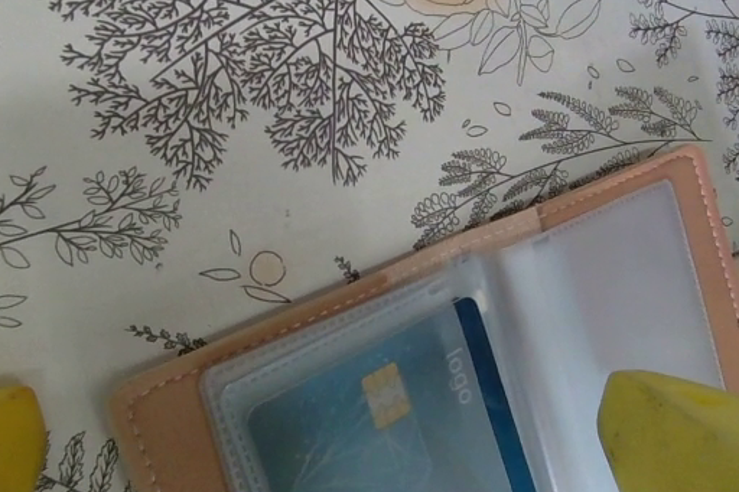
1. From the wrist camera view, how far is the tan card holder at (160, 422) from the fingertips? No need to be exact.
3 cm.
2. Looking down from my wrist, is the blue credit card off to my left?
No.
3. Vertically, in the gripper's view, how far is the blue credit card from the jaws' center line? No need to be exact.
2 cm down.
